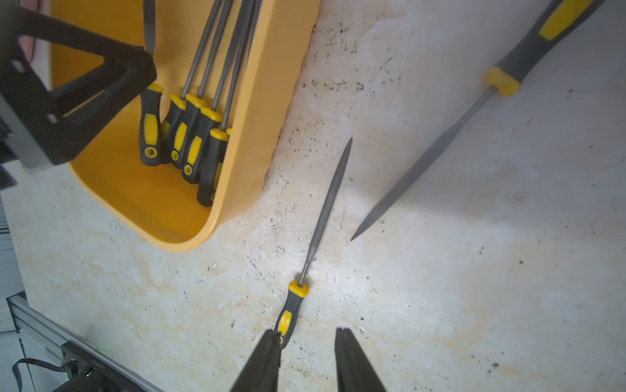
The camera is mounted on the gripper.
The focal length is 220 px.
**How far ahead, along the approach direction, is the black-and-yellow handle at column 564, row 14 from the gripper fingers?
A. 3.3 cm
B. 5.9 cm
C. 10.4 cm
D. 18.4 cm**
B.

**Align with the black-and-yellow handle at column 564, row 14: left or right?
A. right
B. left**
A.

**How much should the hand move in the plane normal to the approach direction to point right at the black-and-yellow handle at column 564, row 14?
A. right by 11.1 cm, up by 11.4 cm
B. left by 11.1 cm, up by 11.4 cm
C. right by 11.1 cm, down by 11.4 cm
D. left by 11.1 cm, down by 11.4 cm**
A.

